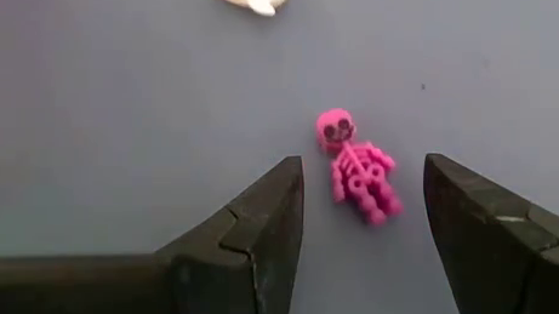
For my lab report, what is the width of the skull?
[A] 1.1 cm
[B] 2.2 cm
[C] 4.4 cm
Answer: [A] 1.1 cm
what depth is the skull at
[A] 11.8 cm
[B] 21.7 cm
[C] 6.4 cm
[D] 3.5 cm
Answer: [A] 11.8 cm
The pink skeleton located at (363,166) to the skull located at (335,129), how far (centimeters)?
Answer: 1.4 cm
